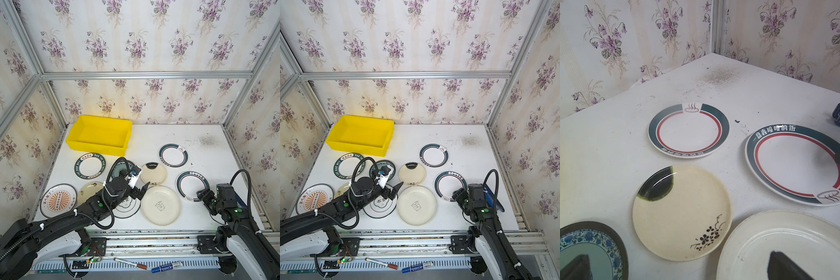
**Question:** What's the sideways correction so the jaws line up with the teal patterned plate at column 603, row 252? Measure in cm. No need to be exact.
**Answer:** Approximately 10 cm to the left.

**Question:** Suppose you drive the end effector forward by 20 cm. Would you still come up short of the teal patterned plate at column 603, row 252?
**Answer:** No

